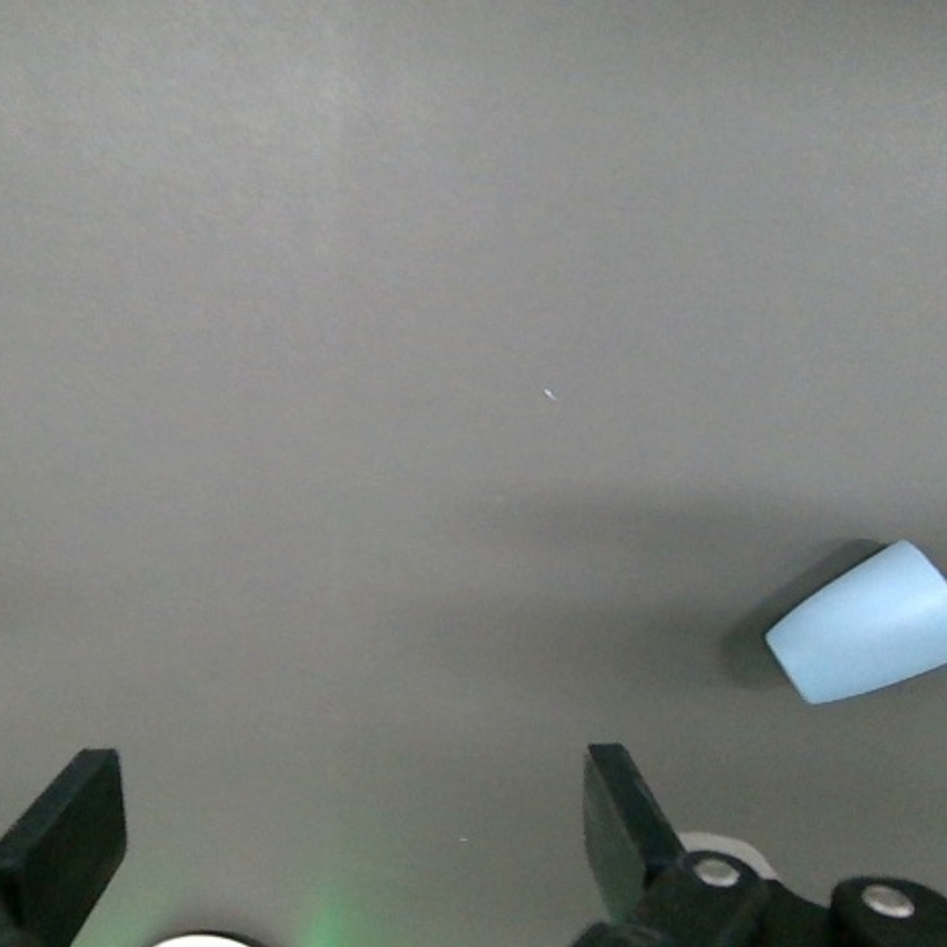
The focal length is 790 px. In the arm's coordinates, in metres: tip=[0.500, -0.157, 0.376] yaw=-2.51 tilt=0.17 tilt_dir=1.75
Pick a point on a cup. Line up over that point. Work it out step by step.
Cup: pixel (876, 623)
Going straight down, the gripper lands at: (431, 458)
Offset right in the image ≈ 0.276 m
Offset up in the image ≈ -0.098 m
Image right, in the arm's axes = (cos(yaw), sin(yaw)) = (cos(-2.51), sin(-2.51)) = (-0.807, -0.590)
Image up, in the arm's axes = (-sin(yaw), cos(yaw)) = (0.590, -0.807)
Move = offset right × image right + offset up × image up = 0.276 × (-0.807, -0.590) + (-0.098) × (0.590, -0.807) = (-0.281, -0.084) m
Goal = tip + move = (0.500, -0.157) + (-0.281, -0.084) = (0.219, -0.241) m
Length of the move = √((-0.281)² + (-0.084)²) = 0.293 m
Lined up to begin with (within 0.02 m)? 0.293 ≥ 0.02, so no
